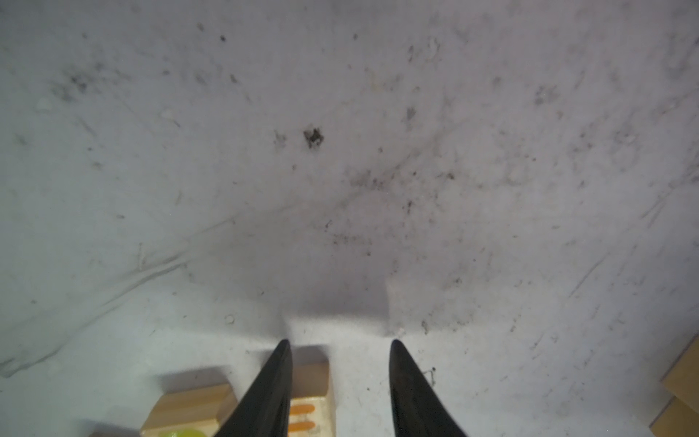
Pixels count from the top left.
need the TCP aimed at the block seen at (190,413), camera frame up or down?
down
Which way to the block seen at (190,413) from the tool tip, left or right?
left
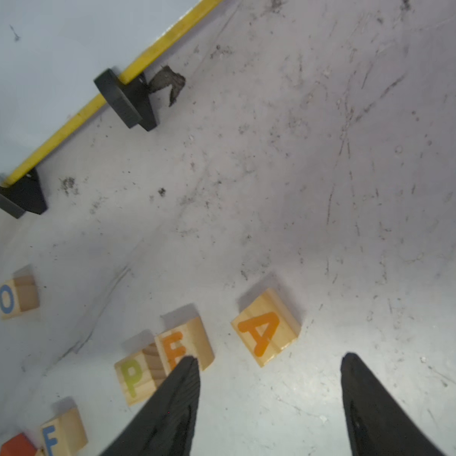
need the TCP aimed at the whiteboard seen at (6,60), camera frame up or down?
up
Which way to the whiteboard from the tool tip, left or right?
left
